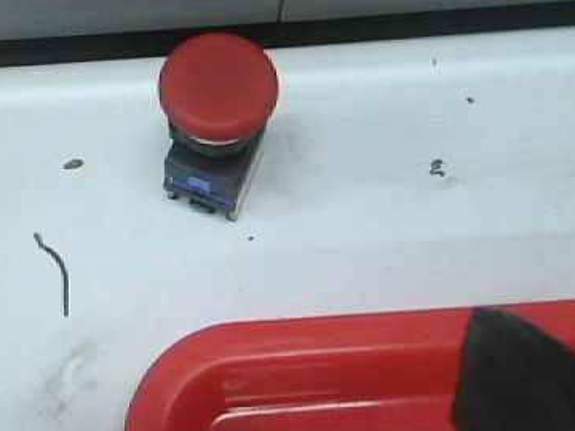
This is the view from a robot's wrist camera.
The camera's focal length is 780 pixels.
> the depth at the surface at (521,144)? Measure in cm.
Looks like 32.5 cm.
> distance from camera to the surface at (355,222)? Measure in cm.
Maybe 30.4 cm.
> Distance of the surface at (152,358) relative to the surface at (112,98)? Measure in cm.
That's roughly 10.9 cm.
> Estimate, in the real 3D scene, the distance from the surface at (72,24) to the surface at (355,222). Measure in cm.
Straight line: 13.9 cm.
> What's the distance to the surface at (72,24) from the camera position? Measure in cm.
I'd estimate 31.0 cm.
> Need depth of the surface at (61,337) from the camera. Measure in cm.
Roughly 27.9 cm.
> Quick one: depth of the surface at (40,117)? Measure in cm.
Looks like 31.1 cm.
